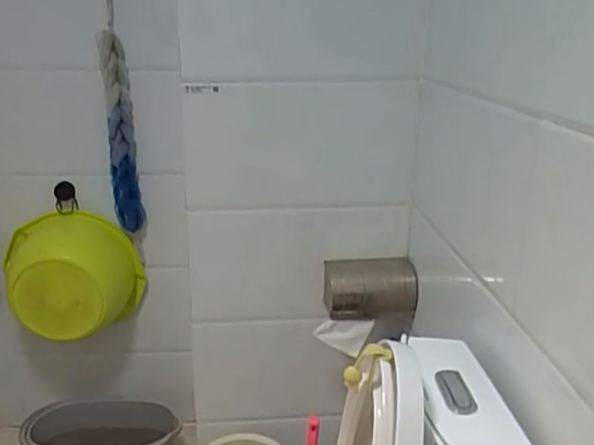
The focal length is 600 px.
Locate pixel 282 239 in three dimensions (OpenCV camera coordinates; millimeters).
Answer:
(-37, 41, 1472)

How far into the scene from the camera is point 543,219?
1.184 metres

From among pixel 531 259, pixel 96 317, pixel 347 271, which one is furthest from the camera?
pixel 96 317

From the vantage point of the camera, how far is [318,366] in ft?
5.401

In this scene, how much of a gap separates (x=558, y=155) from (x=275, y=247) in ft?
2.259

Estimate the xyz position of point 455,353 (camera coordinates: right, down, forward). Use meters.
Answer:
(0.259, 0.214, 0.986)

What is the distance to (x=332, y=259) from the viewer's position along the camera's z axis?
59.11 inches

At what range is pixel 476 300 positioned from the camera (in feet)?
4.451

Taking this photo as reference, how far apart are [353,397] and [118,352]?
1.105 meters

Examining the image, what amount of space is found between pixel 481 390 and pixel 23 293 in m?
1.305

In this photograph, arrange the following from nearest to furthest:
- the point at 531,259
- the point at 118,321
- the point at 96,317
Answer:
the point at 531,259 → the point at 96,317 → the point at 118,321

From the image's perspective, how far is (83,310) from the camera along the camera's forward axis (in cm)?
162.2

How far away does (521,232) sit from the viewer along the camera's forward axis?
1.253 meters

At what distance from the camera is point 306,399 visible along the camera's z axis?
1.742m

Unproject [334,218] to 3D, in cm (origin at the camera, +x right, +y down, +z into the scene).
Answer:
(8.9, -1.0, 144.3)

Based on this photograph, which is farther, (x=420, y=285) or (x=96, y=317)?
(x=96, y=317)

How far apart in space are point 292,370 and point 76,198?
31.79 inches

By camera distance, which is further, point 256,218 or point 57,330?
point 57,330

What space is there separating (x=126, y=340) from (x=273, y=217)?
780 mm

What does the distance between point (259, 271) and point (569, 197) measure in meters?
0.734

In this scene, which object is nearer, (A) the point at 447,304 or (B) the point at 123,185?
(A) the point at 447,304

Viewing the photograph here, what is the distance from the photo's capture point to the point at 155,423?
1800 millimetres

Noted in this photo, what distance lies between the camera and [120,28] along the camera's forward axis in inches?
69.01
